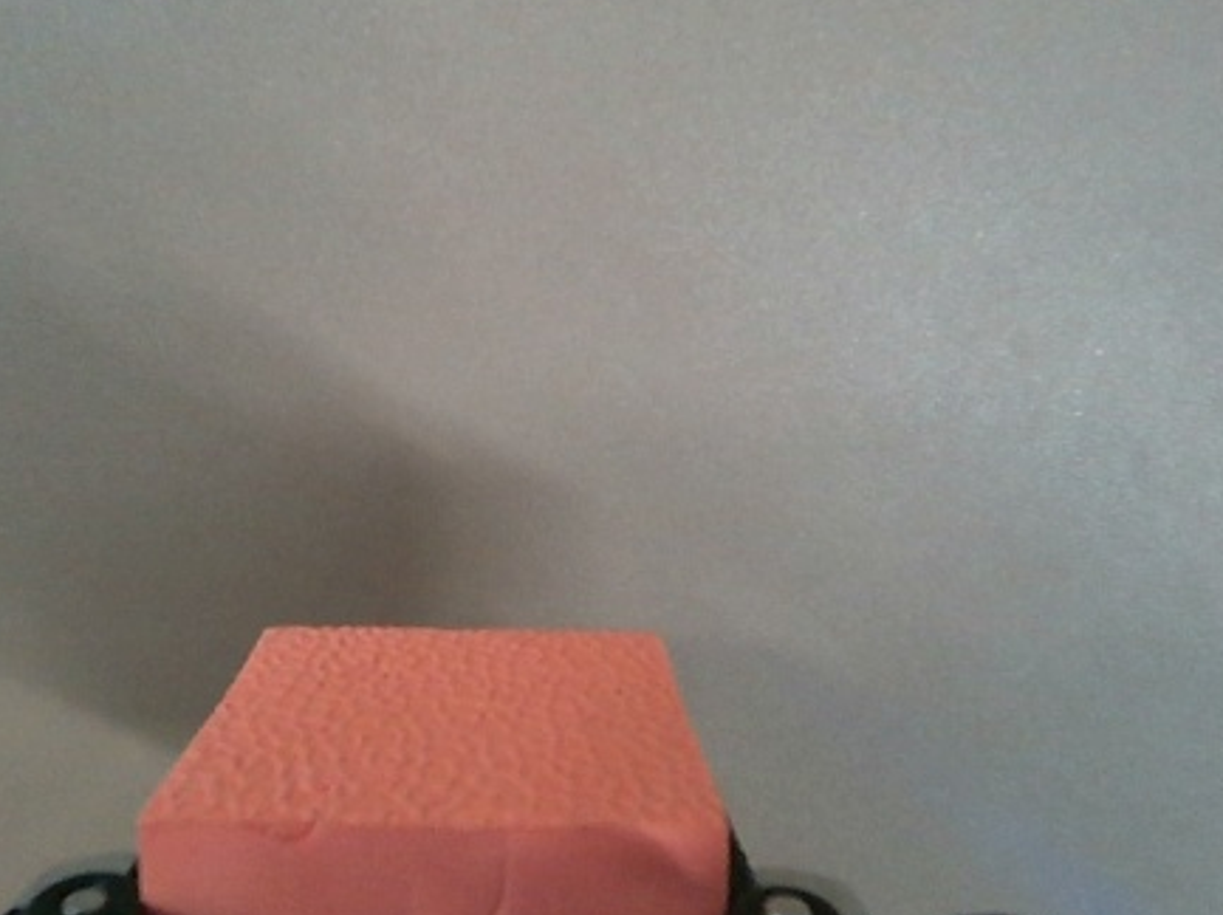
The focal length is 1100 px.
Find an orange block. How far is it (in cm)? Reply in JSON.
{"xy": [436, 848], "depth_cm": 10.7}
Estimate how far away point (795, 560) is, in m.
0.220
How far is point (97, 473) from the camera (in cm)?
21.5
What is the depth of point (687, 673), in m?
0.226
